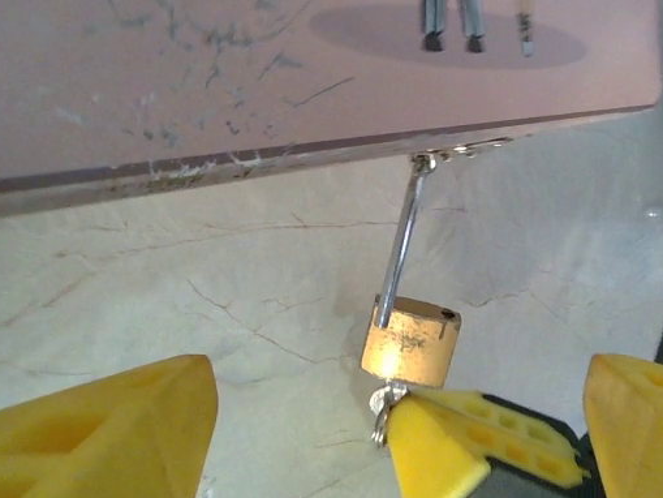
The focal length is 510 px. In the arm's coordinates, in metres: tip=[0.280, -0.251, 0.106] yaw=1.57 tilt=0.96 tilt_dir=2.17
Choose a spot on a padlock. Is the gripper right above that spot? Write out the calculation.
Padlock: pixel (410, 342)
Where the gripper would land: (170, 315)
Gap right in the picture ≈ 0.062 m
Gap up in the picture ≈ -0.013 m
Picture right, in the arm's axes = (cos(yaw), sin(yaw)) = (cos(1.57), sin(1.57)) = (0.001, 1.000)
Picture up, in the arm's axes = (-sin(yaw), cos(yaw)) = (-1.000, 0.001)
Move = gap right × picture right + gap up × picture up = 0.062 × (0.001, 1.000) + (-0.013) × (-1.000, 0.001) = (0.013, 0.062) m
Goal = tip + move = (0.280, -0.251) + (0.013, 0.062) = (0.293, -0.189) m
Length of the move = √(0.013² + 0.062²) = 0.063 m
Lined up (within 0.02 m)? 0.063 ≥ 0.02, so no
